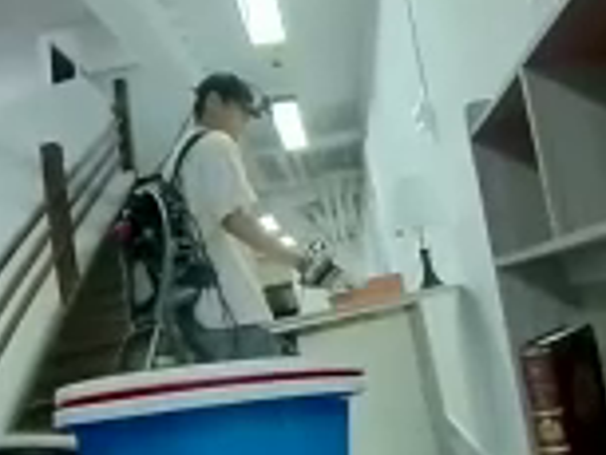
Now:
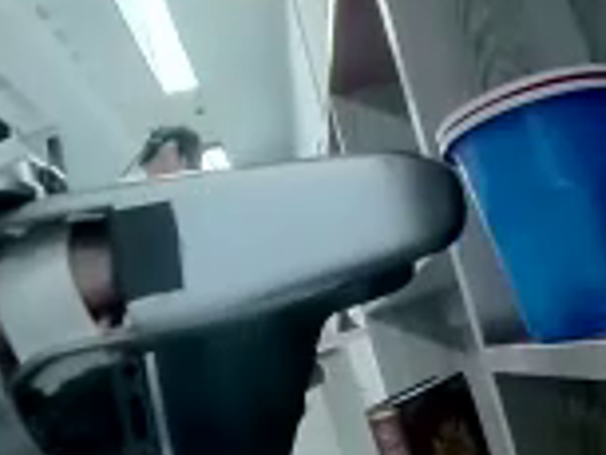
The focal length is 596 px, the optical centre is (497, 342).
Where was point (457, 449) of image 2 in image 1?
[587, 389]
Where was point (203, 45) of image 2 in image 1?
[293, 0]
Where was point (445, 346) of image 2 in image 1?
[566, 301]
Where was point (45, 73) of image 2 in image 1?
[133, 13]
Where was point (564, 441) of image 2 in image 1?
out of view
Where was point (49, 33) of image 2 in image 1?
out of view
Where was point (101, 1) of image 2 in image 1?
out of view
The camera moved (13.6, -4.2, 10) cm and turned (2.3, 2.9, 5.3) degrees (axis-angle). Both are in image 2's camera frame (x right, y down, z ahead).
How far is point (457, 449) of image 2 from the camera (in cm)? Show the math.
Match in image 1: (587, 389)
Lens distortion: small
Corrected for the turn = (587, 389) rotated by (-2.3, -2.9, -5.3) degrees = (562, 406)
Parallax in x = 562 - 457 = 105 px
Pixels from centre = 562 - 497 = 65 px
Depth = (focal length * move right - pixels from centre * move ahead) / parallax = (596 * 13.6 - 65 * 10) / 105 = (8105.6 - 650) / 105 = 7455.6 / 105 = 71.0 cm
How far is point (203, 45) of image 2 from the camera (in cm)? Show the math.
Match in image 1: (293, 0)
Lens distortion: too large to triangulate
Estimated depth: about 282.7 cm
